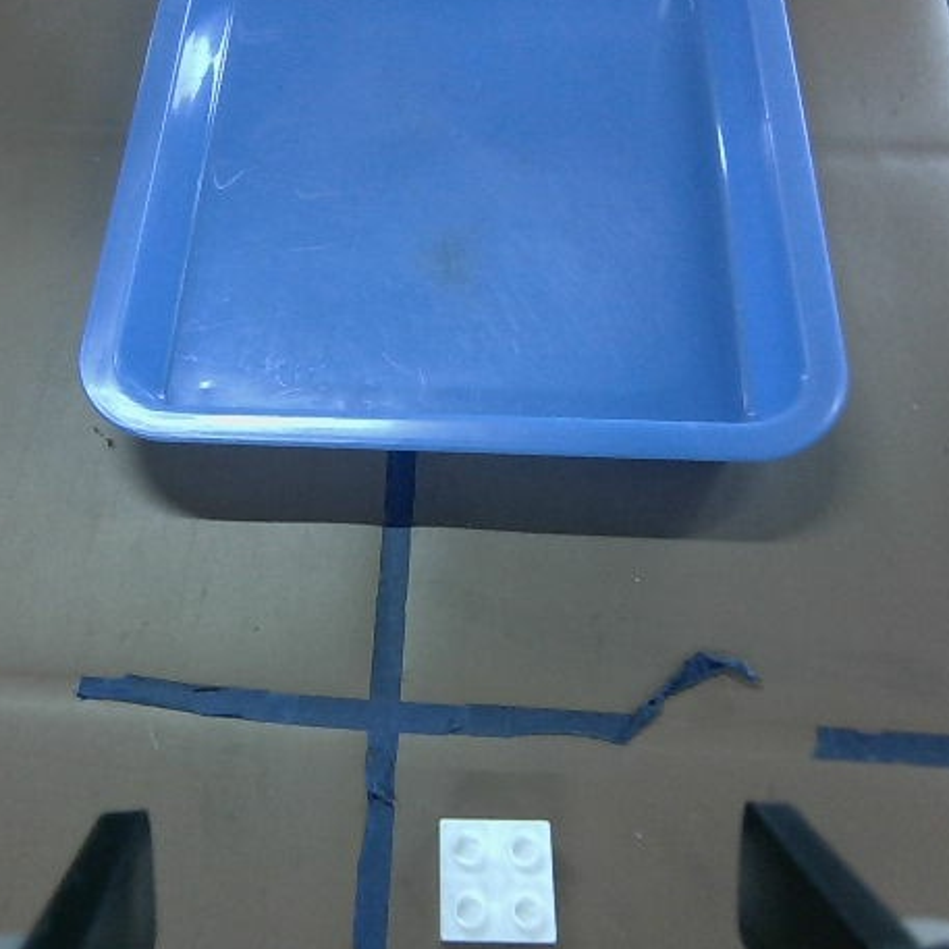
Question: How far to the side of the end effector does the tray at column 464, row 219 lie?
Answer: Right: 26 mm.

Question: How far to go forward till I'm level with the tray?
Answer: 250 mm.

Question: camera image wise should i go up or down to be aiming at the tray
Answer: Up.

